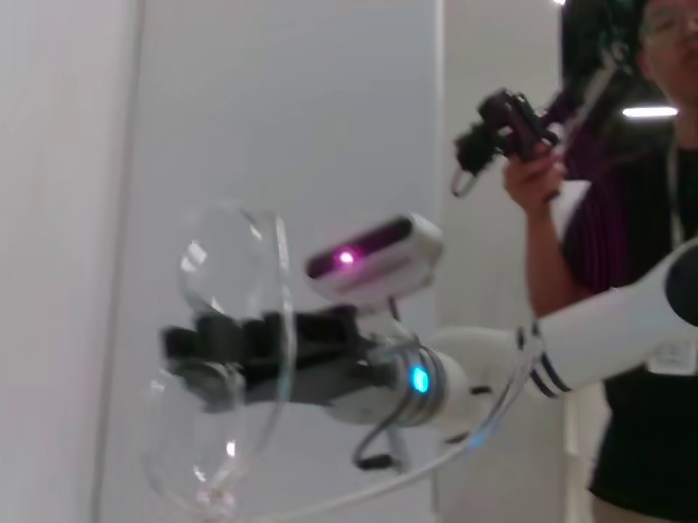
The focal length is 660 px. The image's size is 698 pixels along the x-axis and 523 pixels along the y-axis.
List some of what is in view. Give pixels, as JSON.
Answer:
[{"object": "clear glasses", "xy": [235, 272]}]

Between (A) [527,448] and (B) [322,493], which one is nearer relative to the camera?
(B) [322,493]

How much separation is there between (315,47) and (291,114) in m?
0.09

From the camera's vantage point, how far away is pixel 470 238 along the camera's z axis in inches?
61.74

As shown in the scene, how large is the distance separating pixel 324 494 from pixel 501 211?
99.9 cm

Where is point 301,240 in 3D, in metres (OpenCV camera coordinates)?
(-0.048, -0.029, 0.789)

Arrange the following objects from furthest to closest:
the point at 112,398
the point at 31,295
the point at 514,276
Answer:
1. the point at 514,276
2. the point at 112,398
3. the point at 31,295

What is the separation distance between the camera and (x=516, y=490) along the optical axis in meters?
1.61

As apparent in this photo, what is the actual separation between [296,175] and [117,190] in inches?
8.99

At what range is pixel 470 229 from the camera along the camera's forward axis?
1.57m

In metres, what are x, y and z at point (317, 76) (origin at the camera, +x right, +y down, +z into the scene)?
(-0.029, -0.231, 0.819)

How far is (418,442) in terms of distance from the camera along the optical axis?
73.8 centimetres

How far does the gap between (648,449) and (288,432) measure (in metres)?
0.54

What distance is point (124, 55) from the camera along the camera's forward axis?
868 mm

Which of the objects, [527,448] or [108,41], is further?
[527,448]

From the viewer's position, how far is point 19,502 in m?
0.64

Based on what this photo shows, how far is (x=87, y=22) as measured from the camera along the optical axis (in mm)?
767

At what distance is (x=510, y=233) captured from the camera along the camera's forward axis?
1.57 m
